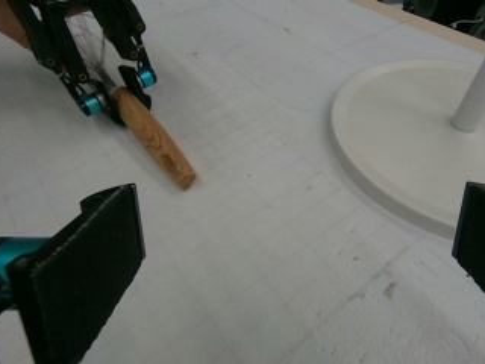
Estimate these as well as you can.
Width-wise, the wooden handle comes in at 2.0 cm.
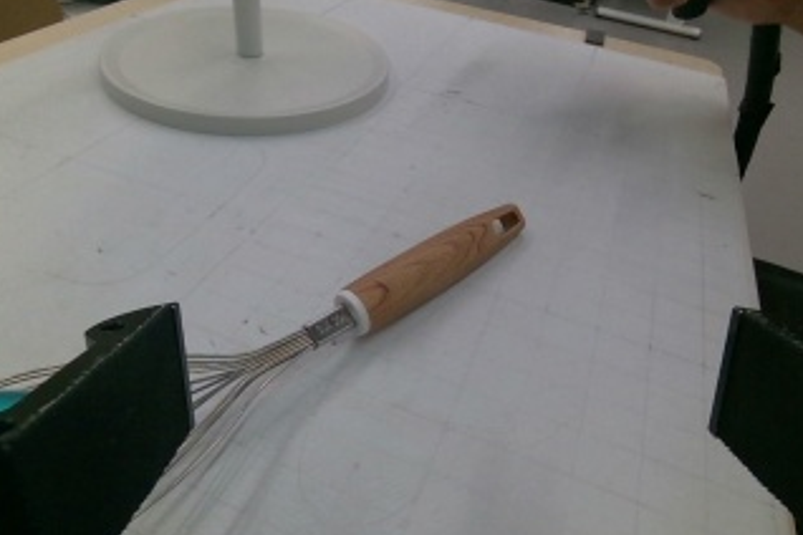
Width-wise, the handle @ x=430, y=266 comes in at 2.3 cm.
